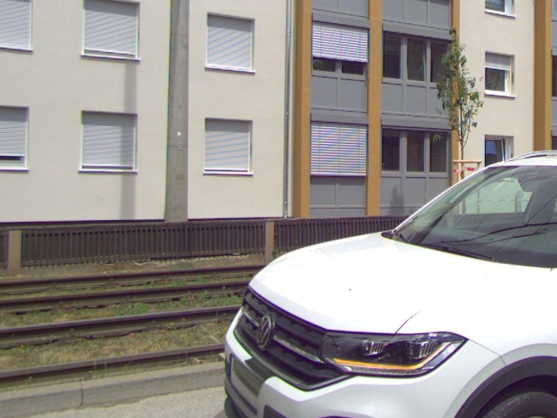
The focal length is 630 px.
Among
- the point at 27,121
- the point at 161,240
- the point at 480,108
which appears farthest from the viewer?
the point at 480,108

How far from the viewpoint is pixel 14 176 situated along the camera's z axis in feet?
49.7

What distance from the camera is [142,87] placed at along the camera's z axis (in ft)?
52.5

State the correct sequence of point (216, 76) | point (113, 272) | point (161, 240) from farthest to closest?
1. point (216, 76)
2. point (161, 240)
3. point (113, 272)

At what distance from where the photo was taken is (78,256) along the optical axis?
33.9 feet

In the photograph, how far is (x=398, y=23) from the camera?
58.8 feet

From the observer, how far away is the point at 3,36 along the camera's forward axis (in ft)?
49.3

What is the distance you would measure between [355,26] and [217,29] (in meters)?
3.89

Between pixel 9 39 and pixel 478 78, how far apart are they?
13.4 metres

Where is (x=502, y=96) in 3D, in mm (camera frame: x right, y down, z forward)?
(7510, -3625, 20151)

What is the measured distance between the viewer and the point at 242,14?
16.9m

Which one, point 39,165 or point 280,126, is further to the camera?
point 280,126

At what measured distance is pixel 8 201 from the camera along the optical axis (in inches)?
595

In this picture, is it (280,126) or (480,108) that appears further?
(480,108)

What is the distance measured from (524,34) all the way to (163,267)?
16.0 metres

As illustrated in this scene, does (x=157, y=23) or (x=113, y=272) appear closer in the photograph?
(x=113, y=272)

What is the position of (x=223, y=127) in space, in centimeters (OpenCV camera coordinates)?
(-142, -209, 1697)

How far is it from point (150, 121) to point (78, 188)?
7.40 feet

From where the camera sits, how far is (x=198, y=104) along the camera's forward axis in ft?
54.2

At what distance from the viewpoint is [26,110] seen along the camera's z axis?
49.6 feet

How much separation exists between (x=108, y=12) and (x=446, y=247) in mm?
14512

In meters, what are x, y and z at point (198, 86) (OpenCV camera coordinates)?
(-2.03, -3.05, 16.49)

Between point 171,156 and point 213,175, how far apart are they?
13.4ft
